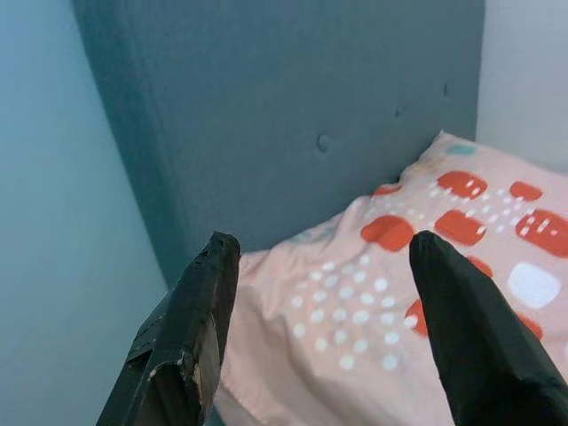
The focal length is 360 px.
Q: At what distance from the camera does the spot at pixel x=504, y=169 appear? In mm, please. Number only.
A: 566
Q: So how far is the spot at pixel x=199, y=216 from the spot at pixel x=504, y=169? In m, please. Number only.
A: 0.478
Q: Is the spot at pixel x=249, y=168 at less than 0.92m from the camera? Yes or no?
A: yes
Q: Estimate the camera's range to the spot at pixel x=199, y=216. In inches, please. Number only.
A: 14.5
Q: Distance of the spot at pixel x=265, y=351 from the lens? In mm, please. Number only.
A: 366
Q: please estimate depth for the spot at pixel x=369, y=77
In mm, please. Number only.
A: 552
